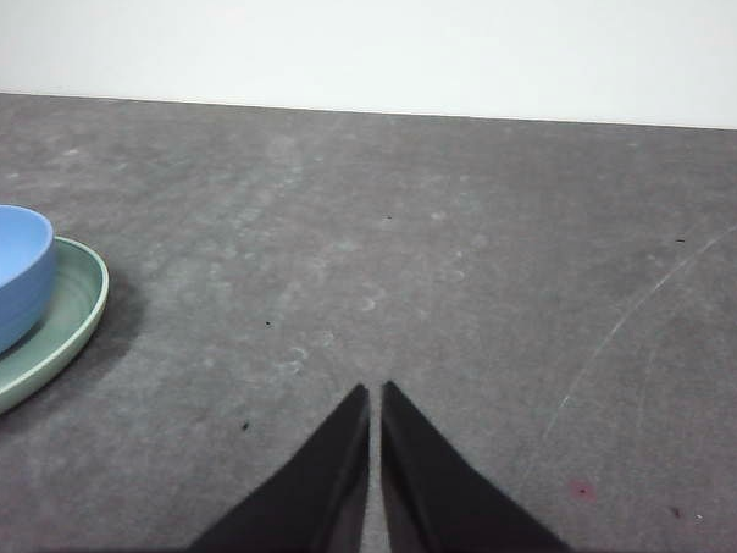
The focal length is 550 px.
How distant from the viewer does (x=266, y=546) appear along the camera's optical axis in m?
0.07

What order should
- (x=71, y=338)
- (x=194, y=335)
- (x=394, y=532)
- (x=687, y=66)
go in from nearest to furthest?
(x=394, y=532) → (x=71, y=338) → (x=194, y=335) → (x=687, y=66)

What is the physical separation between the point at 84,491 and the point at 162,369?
79 millimetres

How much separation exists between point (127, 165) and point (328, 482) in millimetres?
569

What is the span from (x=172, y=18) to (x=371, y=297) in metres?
0.55

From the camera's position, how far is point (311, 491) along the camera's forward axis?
0.08 meters

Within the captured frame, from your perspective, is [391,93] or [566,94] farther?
[391,93]

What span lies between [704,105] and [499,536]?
0.72m

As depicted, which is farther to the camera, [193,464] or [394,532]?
[193,464]

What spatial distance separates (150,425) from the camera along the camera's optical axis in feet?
0.91

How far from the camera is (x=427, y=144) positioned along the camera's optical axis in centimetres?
61.9

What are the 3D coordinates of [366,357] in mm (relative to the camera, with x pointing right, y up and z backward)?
(-1, -47, -319)

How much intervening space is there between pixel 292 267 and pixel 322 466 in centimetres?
32.1

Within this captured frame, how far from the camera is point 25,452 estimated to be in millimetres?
263

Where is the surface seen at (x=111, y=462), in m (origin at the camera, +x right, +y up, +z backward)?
(-0.119, -0.086, -0.258)

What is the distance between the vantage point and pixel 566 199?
0.49m

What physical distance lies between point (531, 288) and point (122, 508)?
27.2cm

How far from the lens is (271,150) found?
2.002 feet

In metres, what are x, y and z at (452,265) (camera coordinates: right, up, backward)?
(0.061, 0.008, -0.402)

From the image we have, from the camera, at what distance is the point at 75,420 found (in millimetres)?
280

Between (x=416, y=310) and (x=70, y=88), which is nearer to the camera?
(x=416, y=310)

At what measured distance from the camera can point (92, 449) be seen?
264 millimetres

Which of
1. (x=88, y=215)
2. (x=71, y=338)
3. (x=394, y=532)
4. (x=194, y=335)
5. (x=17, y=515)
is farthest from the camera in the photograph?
(x=88, y=215)
